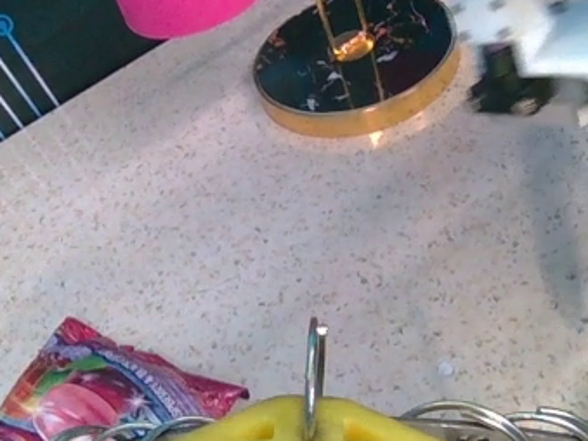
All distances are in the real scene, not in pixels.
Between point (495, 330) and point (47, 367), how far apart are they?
23.9cm

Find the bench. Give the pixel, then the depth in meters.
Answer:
(179, 207), 0.471 meters

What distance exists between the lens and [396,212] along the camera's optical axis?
410 millimetres

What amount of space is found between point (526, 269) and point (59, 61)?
1.433 ft

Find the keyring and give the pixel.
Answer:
(313,365)

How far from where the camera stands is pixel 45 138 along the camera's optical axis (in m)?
0.578

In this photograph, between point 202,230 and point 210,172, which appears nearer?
point 202,230

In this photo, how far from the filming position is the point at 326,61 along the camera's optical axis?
495 millimetres

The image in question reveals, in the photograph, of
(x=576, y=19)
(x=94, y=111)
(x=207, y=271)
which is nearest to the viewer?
(x=576, y=19)

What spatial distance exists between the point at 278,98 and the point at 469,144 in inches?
5.52

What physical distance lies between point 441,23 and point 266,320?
254 mm

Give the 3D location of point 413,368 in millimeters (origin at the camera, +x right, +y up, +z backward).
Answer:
(60, -74, -342)

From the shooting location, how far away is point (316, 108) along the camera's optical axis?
1.521 ft

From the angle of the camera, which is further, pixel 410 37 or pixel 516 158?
pixel 410 37

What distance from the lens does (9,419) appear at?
35.5cm

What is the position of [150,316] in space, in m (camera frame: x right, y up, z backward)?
(-0.087, -0.058, -0.415)

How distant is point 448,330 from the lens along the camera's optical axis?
13.76 inches

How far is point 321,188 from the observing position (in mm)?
442

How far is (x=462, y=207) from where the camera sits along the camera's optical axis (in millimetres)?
398
